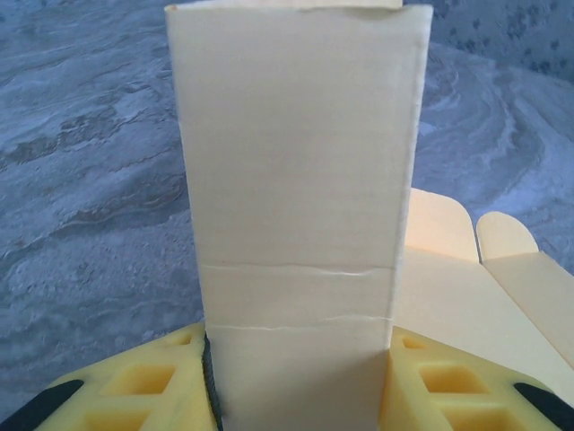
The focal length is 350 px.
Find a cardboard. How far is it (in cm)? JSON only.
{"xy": [300, 99], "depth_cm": 5.5}
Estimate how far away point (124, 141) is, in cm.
30.7
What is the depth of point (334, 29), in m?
0.052
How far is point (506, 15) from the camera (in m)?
0.505
